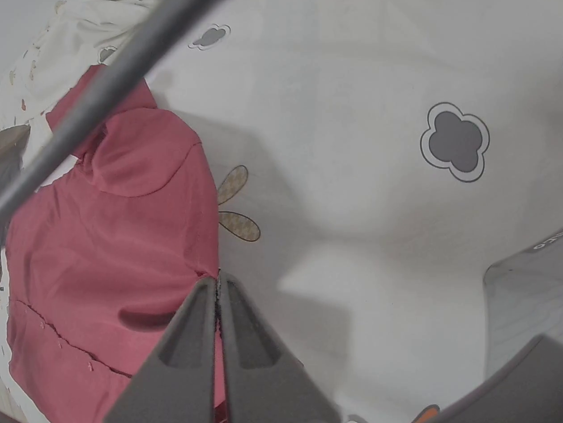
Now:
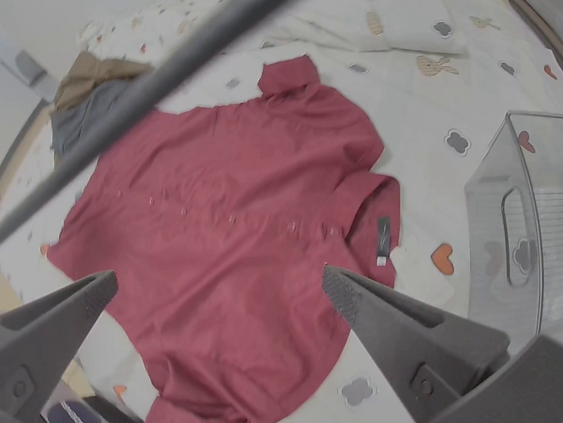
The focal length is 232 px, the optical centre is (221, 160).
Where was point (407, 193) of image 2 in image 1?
[339, 324]
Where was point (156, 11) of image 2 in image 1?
[22, 56]
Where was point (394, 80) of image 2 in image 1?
[279, 31]
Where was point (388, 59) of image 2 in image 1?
out of view
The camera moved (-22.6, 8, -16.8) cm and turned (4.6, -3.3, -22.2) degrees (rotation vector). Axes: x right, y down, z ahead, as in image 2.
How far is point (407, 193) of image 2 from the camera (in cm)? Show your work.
Match in image 1: (339, 324)
Lens distortion: too large to triangulate
Depth: about 26.6 cm
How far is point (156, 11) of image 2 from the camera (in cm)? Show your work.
Match in image 1: (22, 56)
Lens distortion: too large to triangulate
Depth: about 89.4 cm
